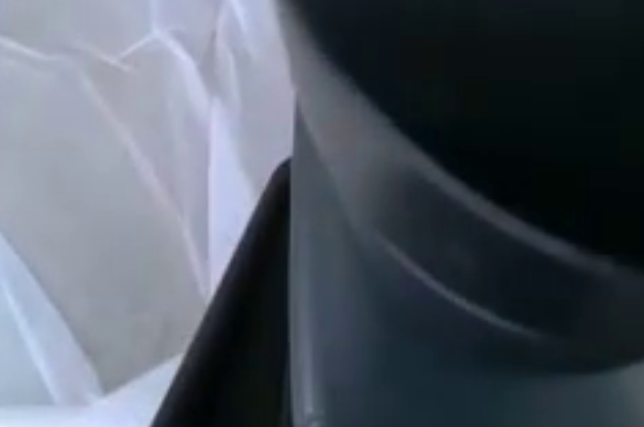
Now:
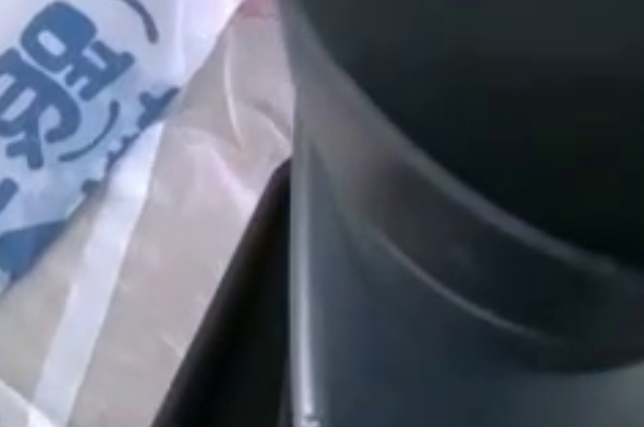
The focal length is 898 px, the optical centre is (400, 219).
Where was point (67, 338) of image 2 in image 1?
out of view
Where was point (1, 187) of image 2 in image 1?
out of view
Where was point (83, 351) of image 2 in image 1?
out of view
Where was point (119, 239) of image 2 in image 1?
out of view
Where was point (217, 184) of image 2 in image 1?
out of view
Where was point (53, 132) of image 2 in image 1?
out of view
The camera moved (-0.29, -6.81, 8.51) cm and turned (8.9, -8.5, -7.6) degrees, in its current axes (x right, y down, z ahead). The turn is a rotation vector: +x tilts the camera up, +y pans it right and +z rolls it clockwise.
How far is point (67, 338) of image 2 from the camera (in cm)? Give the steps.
Match in image 1: out of view, so can't triangulate
Depth ≈ 18.8 cm
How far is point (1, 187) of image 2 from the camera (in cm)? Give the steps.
Match in image 1: out of view, so can't triangulate
Depth ≈ 19.4 cm
